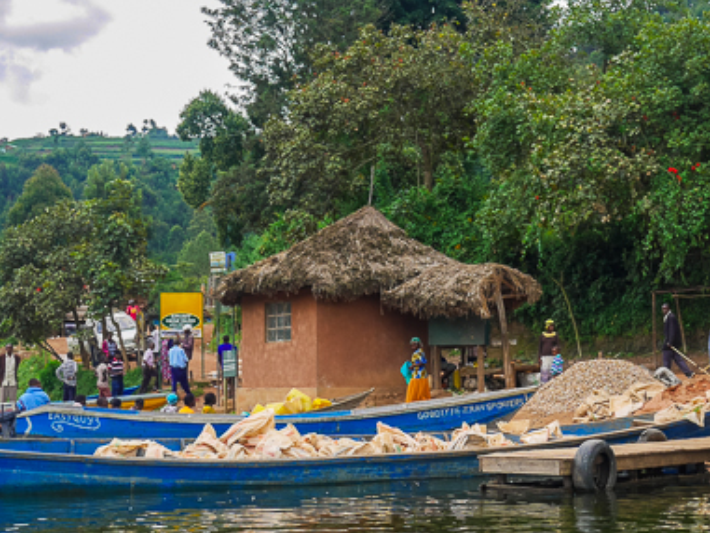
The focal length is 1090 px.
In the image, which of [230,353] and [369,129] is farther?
[369,129]

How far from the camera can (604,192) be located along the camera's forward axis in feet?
80.0

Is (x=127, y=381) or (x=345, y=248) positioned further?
(x=127, y=381)

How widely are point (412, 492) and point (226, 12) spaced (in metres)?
30.0

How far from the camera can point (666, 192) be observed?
2328cm

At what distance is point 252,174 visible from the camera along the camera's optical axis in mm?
39329

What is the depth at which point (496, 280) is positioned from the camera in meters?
22.1

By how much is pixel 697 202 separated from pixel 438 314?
6.03 metres

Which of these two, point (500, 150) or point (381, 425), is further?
point (500, 150)

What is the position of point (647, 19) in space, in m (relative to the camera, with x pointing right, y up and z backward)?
(7.84, 6.62, -28.57)

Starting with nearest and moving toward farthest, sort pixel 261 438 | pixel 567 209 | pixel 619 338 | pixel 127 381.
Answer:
pixel 261 438
pixel 567 209
pixel 619 338
pixel 127 381

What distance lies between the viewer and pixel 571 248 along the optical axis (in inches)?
1182

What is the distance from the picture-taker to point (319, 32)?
38.6 metres

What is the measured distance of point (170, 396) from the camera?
81.1 feet

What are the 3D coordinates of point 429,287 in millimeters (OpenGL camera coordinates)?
(1543, -439, -22571)

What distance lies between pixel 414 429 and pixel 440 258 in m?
7.39

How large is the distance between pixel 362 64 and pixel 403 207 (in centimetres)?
444

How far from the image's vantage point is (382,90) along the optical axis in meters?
30.3

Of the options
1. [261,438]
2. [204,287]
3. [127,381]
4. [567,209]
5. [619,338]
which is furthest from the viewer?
[204,287]

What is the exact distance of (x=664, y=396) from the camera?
18479 millimetres

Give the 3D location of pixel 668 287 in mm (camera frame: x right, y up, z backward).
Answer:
(8198, -571, -28208)

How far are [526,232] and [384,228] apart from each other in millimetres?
3413

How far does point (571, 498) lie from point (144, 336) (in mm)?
25937
